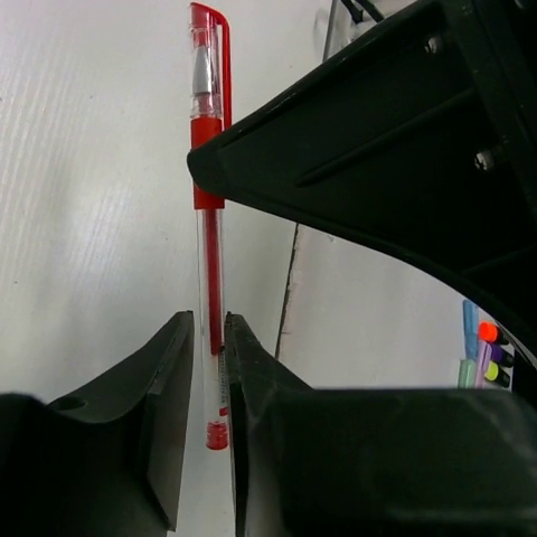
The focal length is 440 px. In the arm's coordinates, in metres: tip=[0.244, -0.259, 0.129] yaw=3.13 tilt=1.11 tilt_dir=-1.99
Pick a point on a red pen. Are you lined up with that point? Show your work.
Red pen: at (210, 81)
Where the gripper would land, going straight down: (205, 323)
Error right in the picture ≈ -0.010 m
Error up in the picture ≈ 0.076 m
Picture right, in the arm's axes = (cos(yaw), sin(yaw)) = (cos(3.13), sin(3.13)) = (-1.000, 0.012)
Picture up, in the arm's axes = (-sin(yaw), cos(yaw)) = (-0.012, -1.000)
Move = error right × picture right + error up × picture up = -0.010 × (-1.000, 0.012) + 0.076 × (-0.012, -1.000) = (0.009, -0.076) m
Target = tip + move = (0.244, -0.259) + (0.009, -0.076) = (0.253, -0.335) m
Length of the move = √(0.009² + (-0.076)²) = 0.077 m
Lined up (within 0.02 m)? 0.077 ≥ 0.02, so no
